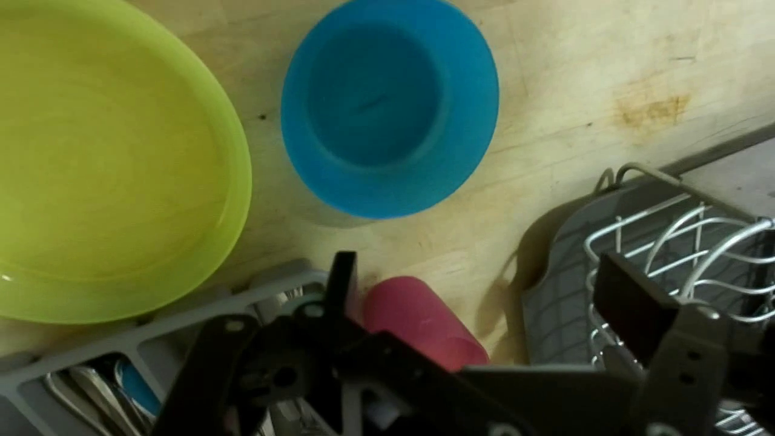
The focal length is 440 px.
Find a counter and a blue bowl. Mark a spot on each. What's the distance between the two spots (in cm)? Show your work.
Counter: at (574, 72), depth ≈ 30.5 cm
Blue bowl: at (390, 109), depth ≈ 27.9 cm
Offset across the image ≈ 13.1 cm
Depth offset = 30.5 - 27.9 = 2.6 cm
Total distance = sqrt(offset across the image^2 + depth offset^2) = sqrt(13.1^2 + 2.6^2) = 13.4 cm
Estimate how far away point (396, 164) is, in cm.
29.4
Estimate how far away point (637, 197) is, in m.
0.33
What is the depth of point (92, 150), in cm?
24.3
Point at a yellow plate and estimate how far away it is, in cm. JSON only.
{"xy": [102, 160], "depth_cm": 24.6}
